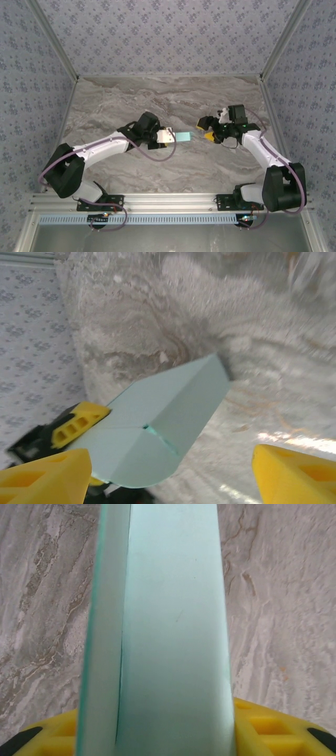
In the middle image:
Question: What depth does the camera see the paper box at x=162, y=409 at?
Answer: 15.0 cm

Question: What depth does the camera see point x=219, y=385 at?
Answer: 19.9 cm

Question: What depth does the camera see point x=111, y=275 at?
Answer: 38.1 cm

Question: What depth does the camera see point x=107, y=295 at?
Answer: 41.3 cm

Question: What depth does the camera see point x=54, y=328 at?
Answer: 73.1 cm

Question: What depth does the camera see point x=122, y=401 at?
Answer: 25.0 cm

